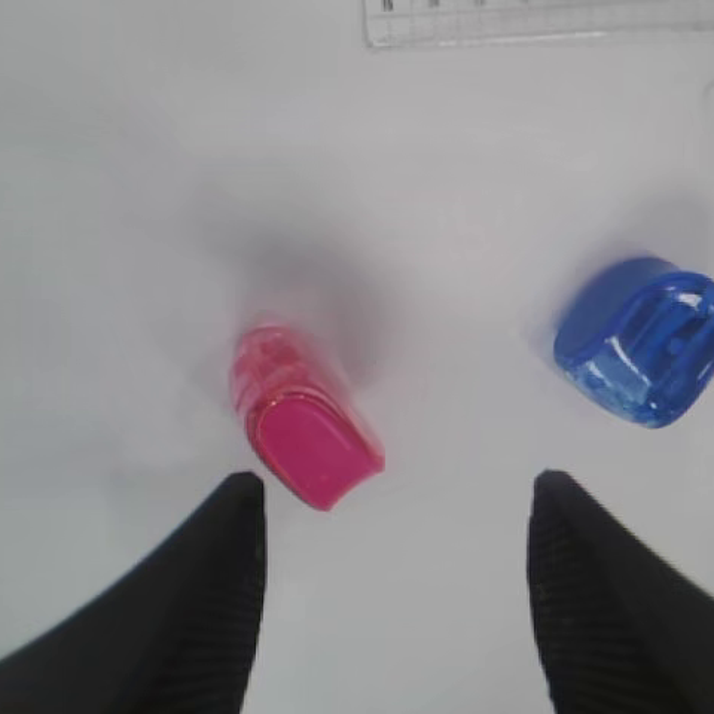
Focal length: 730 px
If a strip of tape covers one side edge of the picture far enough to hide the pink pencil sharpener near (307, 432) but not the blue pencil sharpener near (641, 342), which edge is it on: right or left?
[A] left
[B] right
[A] left
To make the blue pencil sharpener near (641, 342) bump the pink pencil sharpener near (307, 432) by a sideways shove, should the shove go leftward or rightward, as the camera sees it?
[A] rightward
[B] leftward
[B] leftward
